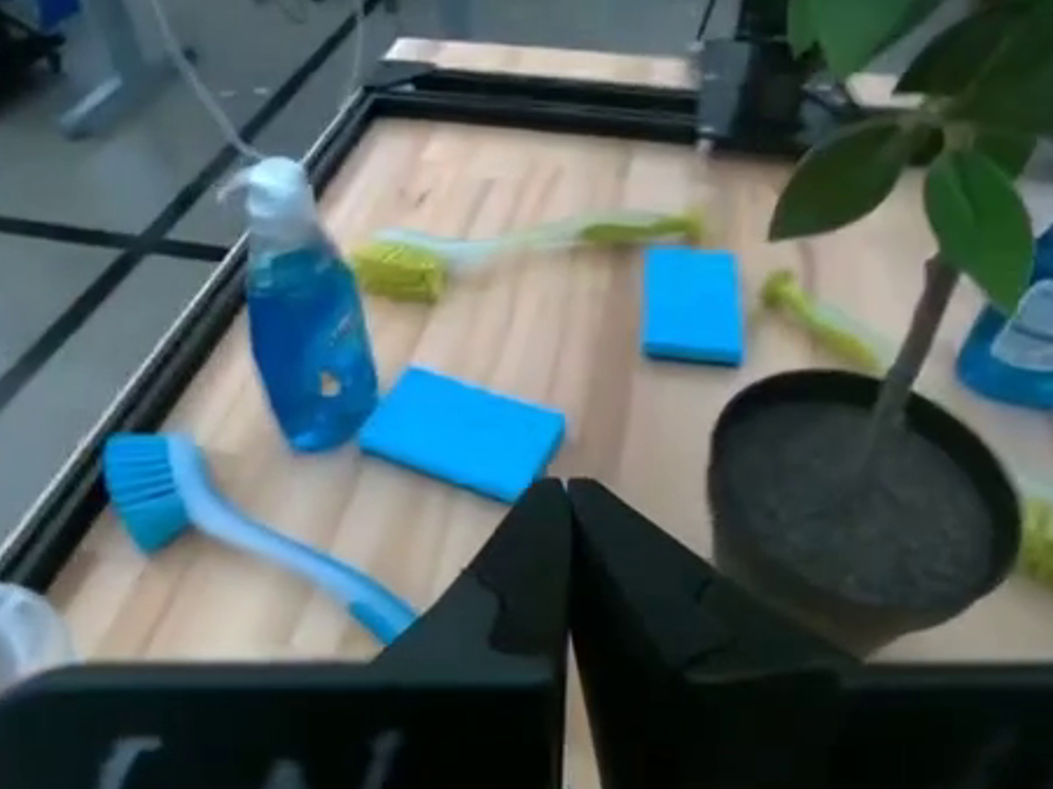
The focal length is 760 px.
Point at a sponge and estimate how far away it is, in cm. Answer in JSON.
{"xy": [461, 430], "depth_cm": 43.3}
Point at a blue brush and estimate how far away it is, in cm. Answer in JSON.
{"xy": [250, 533], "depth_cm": 38.1}
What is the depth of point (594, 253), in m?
0.57
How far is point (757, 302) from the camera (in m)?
0.53
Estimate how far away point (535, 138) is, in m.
0.69
